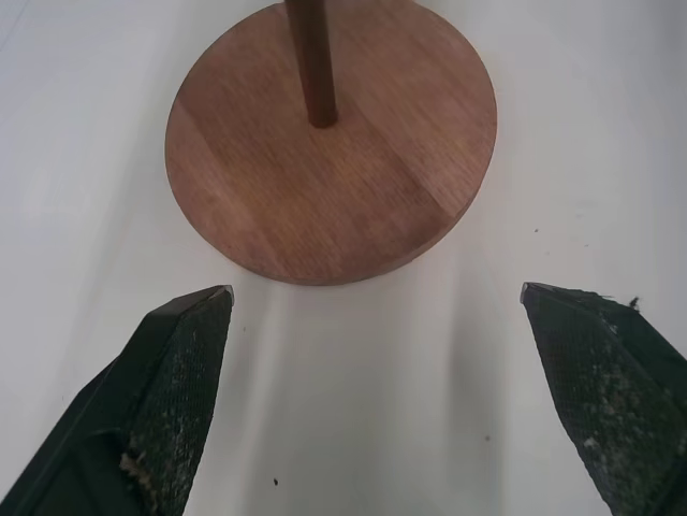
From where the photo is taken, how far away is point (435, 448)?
0.148m

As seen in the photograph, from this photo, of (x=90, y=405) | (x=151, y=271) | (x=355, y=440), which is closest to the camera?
(x=90, y=405)

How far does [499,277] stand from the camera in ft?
0.533

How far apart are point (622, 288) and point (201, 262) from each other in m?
0.167

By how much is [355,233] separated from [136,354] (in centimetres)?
10.8

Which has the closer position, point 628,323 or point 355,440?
point 628,323

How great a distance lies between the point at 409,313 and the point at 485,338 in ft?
0.096

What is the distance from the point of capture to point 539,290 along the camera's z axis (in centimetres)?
9.5

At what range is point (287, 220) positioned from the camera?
0.563 ft

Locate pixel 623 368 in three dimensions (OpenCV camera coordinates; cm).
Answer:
(4.5, 1.7, 6.7)

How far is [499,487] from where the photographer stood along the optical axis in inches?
5.56

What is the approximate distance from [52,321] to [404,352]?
0.155 meters

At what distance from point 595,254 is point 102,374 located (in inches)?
6.45

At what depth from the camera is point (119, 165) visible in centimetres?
20.7

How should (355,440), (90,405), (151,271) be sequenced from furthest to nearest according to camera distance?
1. (151,271)
2. (355,440)
3. (90,405)

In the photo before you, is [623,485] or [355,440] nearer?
[623,485]

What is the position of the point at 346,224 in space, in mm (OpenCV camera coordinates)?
(1, -14, 167)

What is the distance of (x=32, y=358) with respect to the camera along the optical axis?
0.183 meters

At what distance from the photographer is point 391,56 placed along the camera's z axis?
0.614ft

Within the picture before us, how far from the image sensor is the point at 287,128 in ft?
0.603

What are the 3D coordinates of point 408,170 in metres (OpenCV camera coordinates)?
(0.026, -0.036, 0.170)

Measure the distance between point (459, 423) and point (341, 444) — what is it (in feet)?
0.141

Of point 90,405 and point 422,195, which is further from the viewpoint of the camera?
point 422,195
